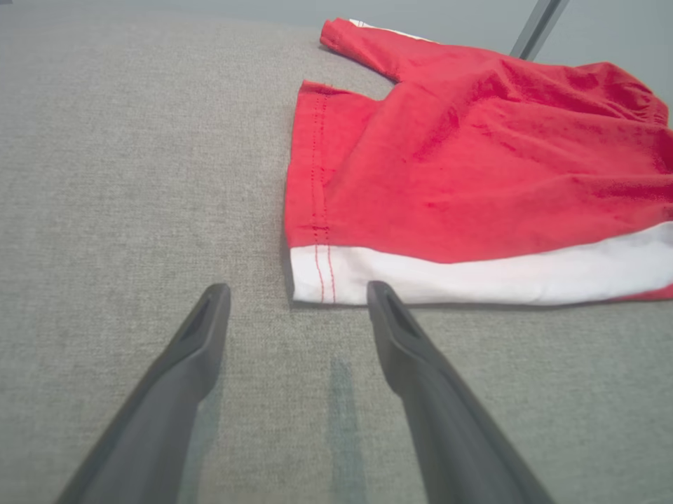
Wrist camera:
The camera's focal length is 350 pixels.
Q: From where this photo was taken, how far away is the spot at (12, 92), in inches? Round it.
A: 7 in
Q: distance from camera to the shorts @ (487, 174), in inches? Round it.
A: 8 in
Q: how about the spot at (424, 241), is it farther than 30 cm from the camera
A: no
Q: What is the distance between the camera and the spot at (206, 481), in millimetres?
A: 105 mm
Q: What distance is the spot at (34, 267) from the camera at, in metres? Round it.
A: 0.12 m
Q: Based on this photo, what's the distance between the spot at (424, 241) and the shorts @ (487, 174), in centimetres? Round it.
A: 8 cm
